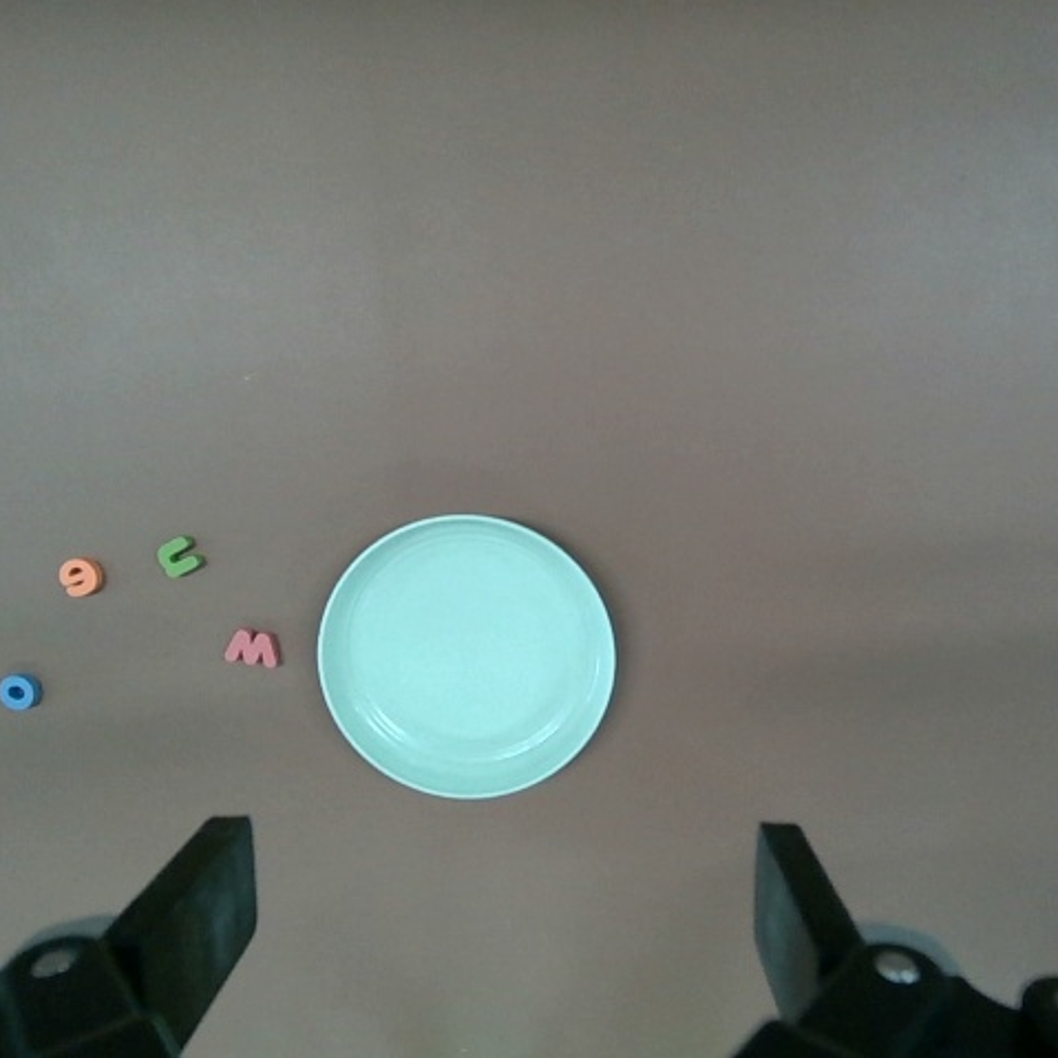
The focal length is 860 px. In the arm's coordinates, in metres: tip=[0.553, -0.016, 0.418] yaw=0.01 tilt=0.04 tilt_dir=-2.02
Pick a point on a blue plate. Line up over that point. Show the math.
Blue plate: at (467, 654)
Spot straight below the gripper: (557, 527)
Error right in the picture ≈ -0.063 m
Error up in the picture ≈ -0.087 m
Picture right, in the arm's axes = (cos(yaw), sin(yaw)) = (cos(0.01), sin(0.01)) = (1.000, 0.010)
Picture up, in the arm's axes = (-sin(yaw), cos(yaw)) = (-0.010, 1.000)
Move = error right · picture right + error up · picture up = -0.063 · (1.000, 0.010) + (-0.087) · (-0.010, 1.000) = (-0.062, -0.088) m
Target = tip + move = (0.553, -0.016) + (-0.062, -0.088) = (0.491, -0.104) m
Length of the move = √((-0.062)² + (-0.088)²) = 0.108 m
Lined up already (within 0.02 m)? 0.108 ≥ 0.02, so no
